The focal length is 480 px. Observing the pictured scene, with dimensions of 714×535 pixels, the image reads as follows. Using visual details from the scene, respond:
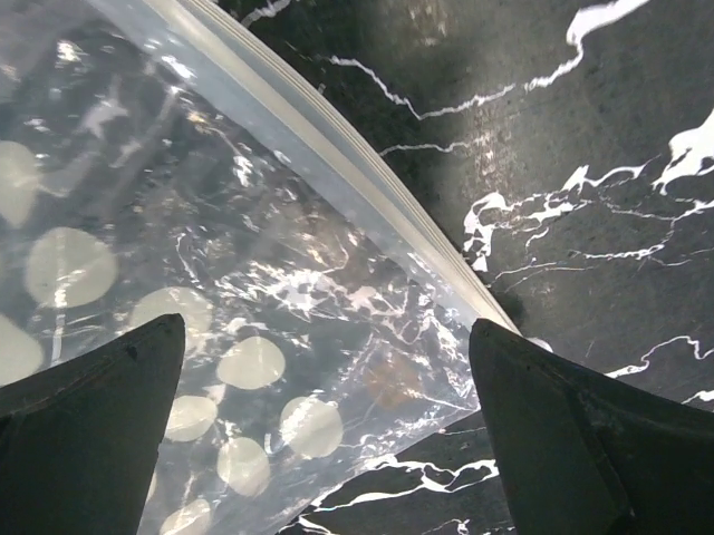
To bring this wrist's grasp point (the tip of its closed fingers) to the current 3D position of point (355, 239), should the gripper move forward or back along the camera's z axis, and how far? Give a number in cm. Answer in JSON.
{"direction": "forward", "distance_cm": 2.5}

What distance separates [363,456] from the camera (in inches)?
9.26

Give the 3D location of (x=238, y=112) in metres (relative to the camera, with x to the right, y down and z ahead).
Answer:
(-0.037, -0.049, 0.150)

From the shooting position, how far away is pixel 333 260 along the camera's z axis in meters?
0.178

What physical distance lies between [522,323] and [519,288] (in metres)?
0.017

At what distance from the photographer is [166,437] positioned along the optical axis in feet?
0.744

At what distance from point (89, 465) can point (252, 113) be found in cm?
10.8

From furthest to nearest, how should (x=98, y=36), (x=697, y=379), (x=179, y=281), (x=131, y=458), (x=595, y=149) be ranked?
(x=697, y=379) > (x=179, y=281) > (x=595, y=149) > (x=98, y=36) > (x=131, y=458)

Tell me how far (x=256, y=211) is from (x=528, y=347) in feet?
0.325

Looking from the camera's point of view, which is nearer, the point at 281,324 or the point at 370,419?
the point at 281,324

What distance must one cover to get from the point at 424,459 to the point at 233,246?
14.3 centimetres

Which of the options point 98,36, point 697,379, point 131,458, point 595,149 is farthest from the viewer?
point 697,379

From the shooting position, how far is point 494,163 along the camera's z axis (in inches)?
6.33

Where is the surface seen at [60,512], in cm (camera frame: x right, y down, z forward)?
(-5.2, 4.3, 8.0)

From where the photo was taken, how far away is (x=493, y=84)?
0.148 metres

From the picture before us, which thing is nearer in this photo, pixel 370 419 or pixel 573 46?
pixel 573 46

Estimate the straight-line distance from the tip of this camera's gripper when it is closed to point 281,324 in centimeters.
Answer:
4.9

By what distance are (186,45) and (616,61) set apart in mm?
127

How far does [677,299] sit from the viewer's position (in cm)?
19.0

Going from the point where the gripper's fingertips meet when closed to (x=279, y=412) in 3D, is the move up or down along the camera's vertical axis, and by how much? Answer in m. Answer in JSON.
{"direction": "down", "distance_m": 0.048}

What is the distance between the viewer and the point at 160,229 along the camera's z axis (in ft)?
0.558

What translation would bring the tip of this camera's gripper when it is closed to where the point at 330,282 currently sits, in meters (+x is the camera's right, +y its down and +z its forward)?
(0.000, -0.013, 0.034)

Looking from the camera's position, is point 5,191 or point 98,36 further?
point 5,191

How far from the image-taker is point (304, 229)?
171 millimetres

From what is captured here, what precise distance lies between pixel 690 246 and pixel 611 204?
37mm

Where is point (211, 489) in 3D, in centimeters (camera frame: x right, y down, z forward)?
(-7.7, 11.7, 24.8)

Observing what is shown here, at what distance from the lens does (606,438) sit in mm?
78
